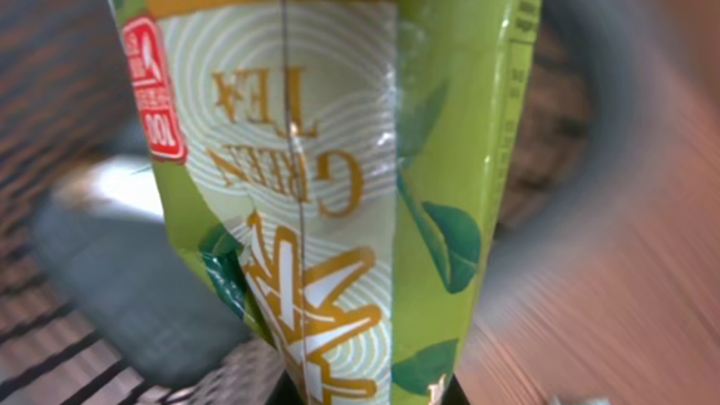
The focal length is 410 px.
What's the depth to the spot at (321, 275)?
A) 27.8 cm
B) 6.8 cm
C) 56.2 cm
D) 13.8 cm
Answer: B
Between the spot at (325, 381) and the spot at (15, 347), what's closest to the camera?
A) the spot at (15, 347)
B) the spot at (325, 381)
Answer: B
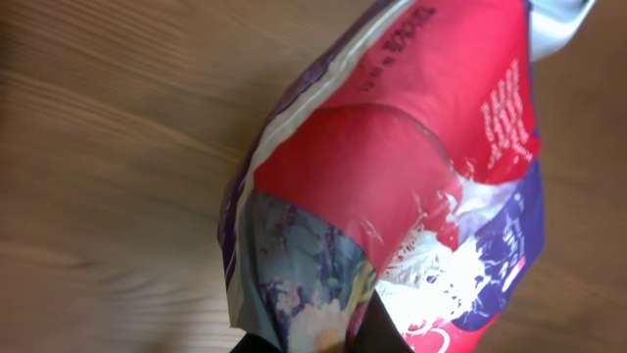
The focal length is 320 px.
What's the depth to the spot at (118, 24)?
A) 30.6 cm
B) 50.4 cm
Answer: A
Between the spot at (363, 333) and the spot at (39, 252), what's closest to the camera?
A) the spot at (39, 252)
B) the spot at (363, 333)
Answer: B
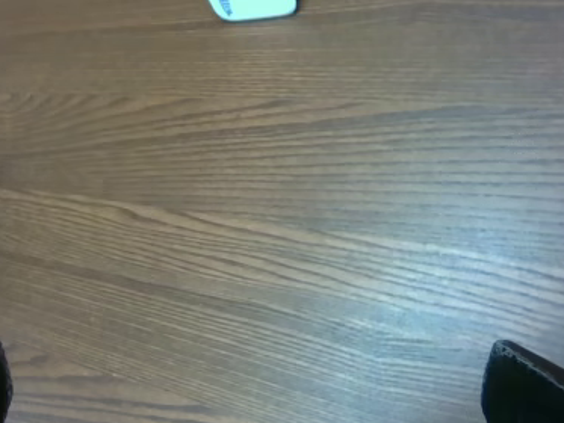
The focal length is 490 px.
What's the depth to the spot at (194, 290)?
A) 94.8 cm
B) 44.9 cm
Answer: B
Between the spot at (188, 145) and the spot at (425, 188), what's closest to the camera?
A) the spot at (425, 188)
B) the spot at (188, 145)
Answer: A
